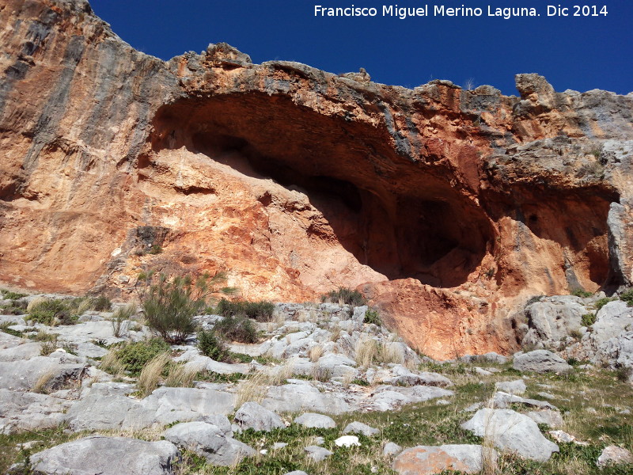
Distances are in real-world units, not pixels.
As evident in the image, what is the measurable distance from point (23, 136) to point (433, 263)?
1830cm

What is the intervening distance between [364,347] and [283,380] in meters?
3.28

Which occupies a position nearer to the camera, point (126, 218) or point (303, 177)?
point (126, 218)

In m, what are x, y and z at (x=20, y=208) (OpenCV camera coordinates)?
(-9.68, -0.95, 14.98)

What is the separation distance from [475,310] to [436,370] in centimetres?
781

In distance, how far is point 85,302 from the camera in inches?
468

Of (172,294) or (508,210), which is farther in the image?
(508,210)

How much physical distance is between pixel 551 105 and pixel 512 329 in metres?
9.37

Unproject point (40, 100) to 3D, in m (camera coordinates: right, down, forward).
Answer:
(-9.62, -4.79, 15.95)

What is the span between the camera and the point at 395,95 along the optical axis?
18.8 m

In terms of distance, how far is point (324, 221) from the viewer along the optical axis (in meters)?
21.7

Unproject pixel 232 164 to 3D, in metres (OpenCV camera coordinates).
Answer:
(-3.82, -3.32, 20.75)

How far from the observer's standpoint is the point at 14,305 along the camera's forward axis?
35.5ft

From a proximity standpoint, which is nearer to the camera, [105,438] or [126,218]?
[105,438]

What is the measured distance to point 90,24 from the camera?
1722 centimetres

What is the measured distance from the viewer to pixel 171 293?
1016 cm

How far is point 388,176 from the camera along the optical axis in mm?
20875

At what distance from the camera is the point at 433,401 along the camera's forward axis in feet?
22.6

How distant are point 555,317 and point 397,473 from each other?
1239 cm

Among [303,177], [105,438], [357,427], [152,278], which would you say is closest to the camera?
[105,438]

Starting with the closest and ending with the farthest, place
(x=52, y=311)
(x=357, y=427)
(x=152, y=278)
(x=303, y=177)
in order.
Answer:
(x=357, y=427) < (x=52, y=311) < (x=152, y=278) < (x=303, y=177)

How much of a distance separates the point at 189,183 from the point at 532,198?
1365 centimetres

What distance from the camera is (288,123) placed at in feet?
63.9
